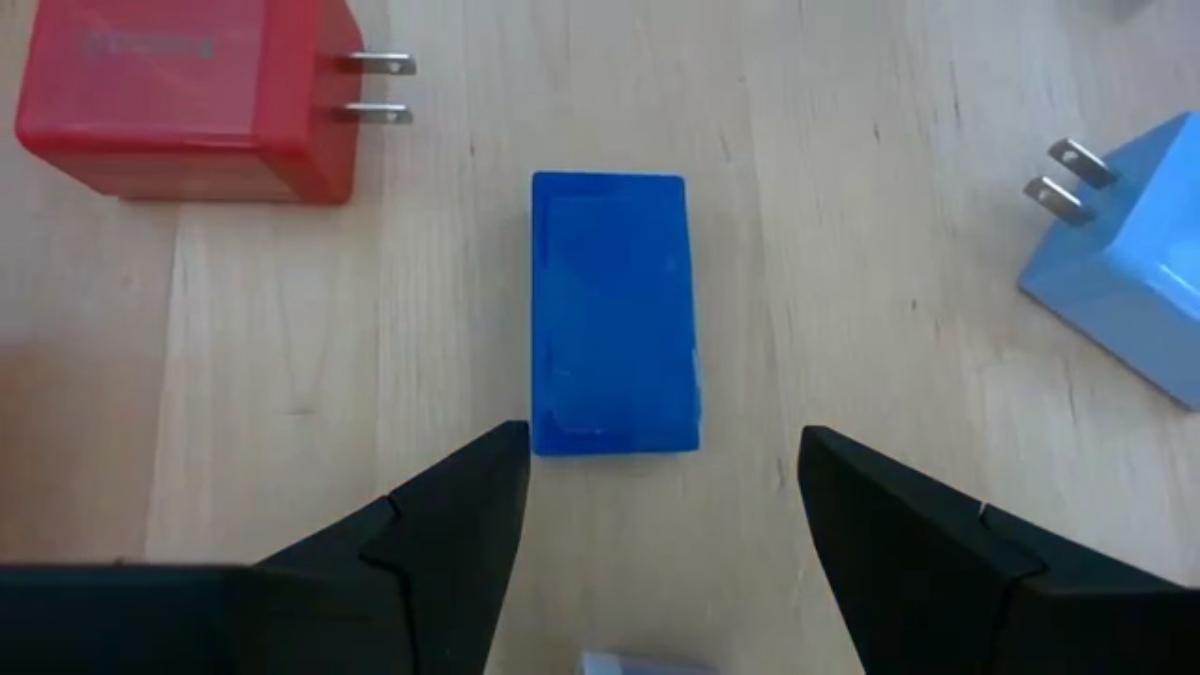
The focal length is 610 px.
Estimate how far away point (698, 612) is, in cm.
13.3
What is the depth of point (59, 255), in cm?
13.9
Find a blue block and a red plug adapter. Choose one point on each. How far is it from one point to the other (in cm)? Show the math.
Blue block: at (614, 312), depth ≈ 12.8 cm
Red plug adapter: at (190, 94), depth ≈ 12.1 cm
Difference in the image plane ≈ 9.6 cm
Depth difference = 12.8 − 12.1 = 0.7 cm
Straight-line distance = √(difference in the image plane² + depth difference²) = √(9.6² + 0.7²) = 9.6 cm
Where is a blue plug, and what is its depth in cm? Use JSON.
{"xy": [1110, 272], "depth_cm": 13.2}
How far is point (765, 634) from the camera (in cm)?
13.3
